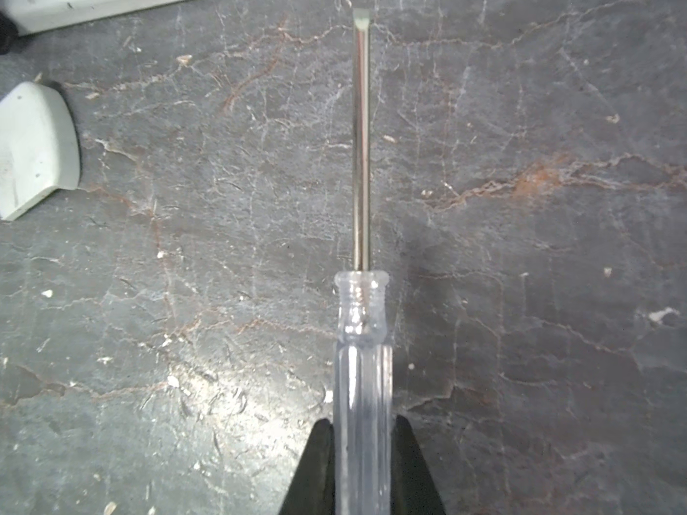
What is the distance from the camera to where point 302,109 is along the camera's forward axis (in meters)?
0.13

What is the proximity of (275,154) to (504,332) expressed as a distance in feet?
0.35

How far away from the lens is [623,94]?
4.18 inches

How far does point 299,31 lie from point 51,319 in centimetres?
15.7

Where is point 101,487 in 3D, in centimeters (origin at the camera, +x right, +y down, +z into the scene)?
(-9.7, 8.7, 14.0)

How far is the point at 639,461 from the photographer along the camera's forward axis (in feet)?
0.32

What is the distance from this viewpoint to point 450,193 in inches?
4.61

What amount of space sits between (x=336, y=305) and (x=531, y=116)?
0.311 feet

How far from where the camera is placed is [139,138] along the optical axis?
149mm

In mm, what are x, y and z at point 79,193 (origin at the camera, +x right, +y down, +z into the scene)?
(-117, -27, 154)

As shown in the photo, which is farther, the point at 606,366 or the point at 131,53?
the point at 131,53

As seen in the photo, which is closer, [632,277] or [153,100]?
[632,277]

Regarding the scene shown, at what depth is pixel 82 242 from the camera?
0.15 metres

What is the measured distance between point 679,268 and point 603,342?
33 millimetres

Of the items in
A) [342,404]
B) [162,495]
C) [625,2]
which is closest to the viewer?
[342,404]

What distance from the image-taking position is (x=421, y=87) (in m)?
0.12

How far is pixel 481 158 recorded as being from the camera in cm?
11.5

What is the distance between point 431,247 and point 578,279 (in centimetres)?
4.9

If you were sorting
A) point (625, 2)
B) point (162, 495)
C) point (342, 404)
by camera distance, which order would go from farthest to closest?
point (162, 495) → point (625, 2) → point (342, 404)

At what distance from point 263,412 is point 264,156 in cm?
9.3

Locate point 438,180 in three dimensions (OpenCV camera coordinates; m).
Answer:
(0.035, -0.027, 0.118)

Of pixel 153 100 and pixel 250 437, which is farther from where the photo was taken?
pixel 153 100

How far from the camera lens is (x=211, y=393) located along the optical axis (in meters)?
0.13
